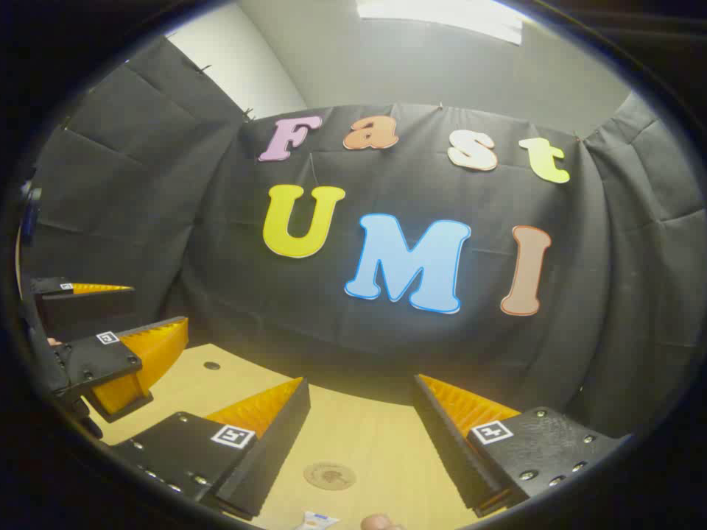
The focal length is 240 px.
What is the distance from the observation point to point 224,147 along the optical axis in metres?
1.050

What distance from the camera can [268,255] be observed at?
838 millimetres

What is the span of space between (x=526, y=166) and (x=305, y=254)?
937mm

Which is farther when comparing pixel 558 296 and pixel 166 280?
pixel 166 280

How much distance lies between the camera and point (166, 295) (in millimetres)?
845

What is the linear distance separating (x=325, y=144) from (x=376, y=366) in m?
1.025

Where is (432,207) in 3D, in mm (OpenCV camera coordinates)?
(257, -216, 722)

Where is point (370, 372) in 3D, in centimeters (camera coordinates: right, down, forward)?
(5.1, 37.1, 65.4)

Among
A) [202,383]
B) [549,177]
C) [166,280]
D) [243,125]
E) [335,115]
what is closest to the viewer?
[202,383]

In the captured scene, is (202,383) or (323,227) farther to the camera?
(323,227)

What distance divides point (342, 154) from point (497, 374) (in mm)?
1063

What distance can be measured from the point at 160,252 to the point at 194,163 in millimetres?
531

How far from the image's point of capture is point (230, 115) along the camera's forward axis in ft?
3.330

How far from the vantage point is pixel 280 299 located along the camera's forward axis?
785 mm

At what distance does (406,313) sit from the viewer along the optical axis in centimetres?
66.2

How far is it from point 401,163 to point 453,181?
0.689 ft

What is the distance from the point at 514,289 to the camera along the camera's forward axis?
1.828 ft

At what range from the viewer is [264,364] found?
742 mm

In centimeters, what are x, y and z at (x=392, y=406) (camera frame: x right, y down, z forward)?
(11.5, 48.3, 58.7)

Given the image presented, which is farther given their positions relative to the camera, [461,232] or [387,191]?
[387,191]

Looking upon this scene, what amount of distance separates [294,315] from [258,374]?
25.9cm

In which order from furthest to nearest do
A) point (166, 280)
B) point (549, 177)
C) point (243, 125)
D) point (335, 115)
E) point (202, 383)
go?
point (243, 125) → point (335, 115) → point (166, 280) → point (549, 177) → point (202, 383)

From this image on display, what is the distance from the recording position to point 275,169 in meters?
0.961
